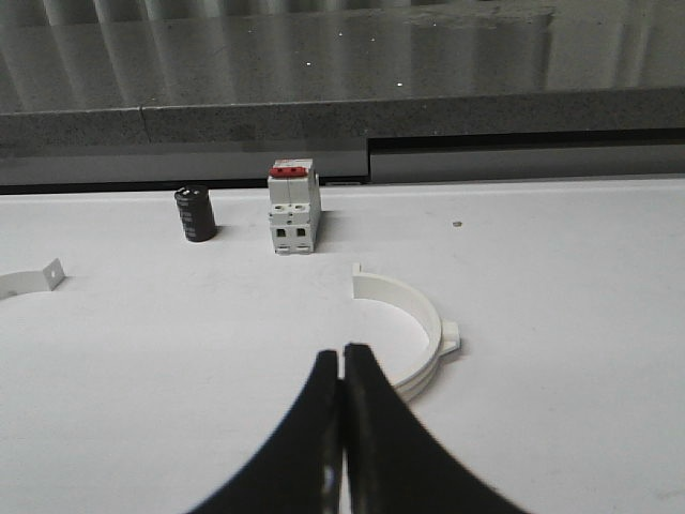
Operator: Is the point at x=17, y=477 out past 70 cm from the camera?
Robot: No
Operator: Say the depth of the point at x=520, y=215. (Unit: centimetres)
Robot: About 49.4 cm
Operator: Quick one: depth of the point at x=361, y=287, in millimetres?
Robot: About 403 mm
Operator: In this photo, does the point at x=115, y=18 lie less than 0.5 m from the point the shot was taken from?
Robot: No
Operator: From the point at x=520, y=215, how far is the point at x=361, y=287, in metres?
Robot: About 0.187 m
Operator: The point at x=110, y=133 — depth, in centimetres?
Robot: About 55.8 cm
